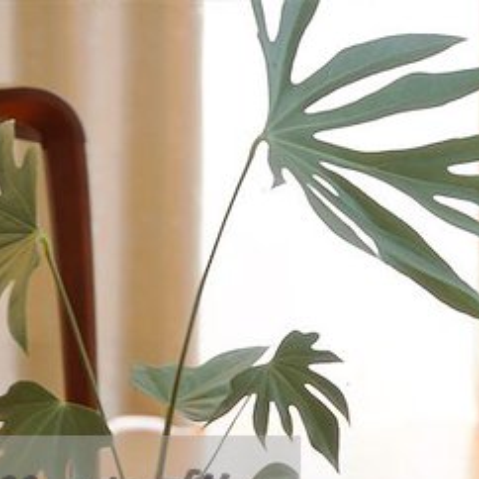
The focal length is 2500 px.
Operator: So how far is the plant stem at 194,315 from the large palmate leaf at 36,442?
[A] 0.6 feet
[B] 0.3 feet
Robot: A
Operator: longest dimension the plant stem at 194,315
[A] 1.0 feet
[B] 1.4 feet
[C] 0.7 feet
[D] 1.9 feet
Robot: A
